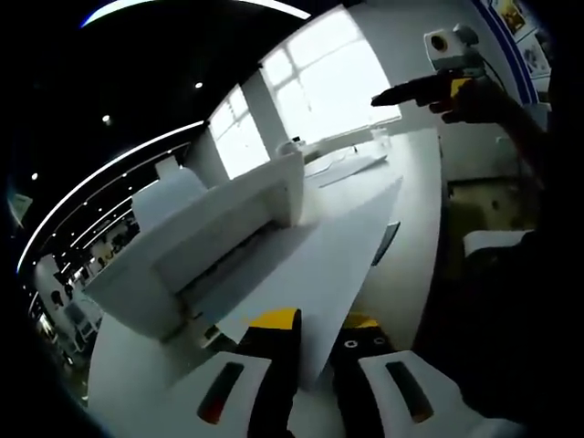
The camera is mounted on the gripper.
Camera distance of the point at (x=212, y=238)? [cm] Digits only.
27
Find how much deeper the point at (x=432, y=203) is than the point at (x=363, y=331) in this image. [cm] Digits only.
20
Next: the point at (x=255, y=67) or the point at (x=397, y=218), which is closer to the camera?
point at (x=397, y=218)
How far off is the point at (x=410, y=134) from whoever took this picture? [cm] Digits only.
123
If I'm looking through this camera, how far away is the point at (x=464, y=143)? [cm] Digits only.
152
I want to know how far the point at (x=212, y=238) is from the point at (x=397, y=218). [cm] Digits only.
29
